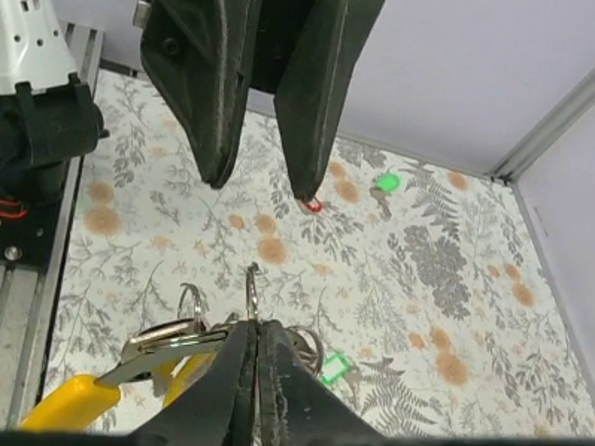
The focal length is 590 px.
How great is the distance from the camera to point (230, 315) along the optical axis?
622 millimetres

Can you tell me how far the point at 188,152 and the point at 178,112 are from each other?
56.1 cm

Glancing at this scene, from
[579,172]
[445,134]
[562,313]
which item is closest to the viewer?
[562,313]

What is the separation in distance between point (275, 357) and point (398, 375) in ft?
1.957

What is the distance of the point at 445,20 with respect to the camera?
84.8cm

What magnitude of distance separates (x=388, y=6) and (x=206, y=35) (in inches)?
27.16

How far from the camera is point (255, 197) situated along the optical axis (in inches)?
29.52

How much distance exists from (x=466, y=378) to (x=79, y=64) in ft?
2.069

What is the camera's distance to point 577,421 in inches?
30.10

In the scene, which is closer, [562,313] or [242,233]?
[242,233]

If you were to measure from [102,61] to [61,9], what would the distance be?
82 millimetres

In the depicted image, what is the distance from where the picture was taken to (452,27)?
857 millimetres

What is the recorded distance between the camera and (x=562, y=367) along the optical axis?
0.813 meters

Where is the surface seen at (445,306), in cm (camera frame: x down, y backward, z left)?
(11.1, -78.1, -19.5)

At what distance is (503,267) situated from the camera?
2.914 ft

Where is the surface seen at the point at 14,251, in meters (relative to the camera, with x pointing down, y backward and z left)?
(0.027, -0.550, 0.276)

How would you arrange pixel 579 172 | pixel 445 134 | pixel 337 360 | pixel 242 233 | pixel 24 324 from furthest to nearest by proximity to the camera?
pixel 445 134 → pixel 579 172 → pixel 242 233 → pixel 337 360 → pixel 24 324

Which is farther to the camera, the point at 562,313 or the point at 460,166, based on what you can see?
the point at 460,166

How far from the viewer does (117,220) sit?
63.6 centimetres

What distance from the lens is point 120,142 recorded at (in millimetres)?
706

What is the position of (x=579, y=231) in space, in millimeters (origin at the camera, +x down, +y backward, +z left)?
(15, -929, -436)

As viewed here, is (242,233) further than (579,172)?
No

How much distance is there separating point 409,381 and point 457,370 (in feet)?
0.261
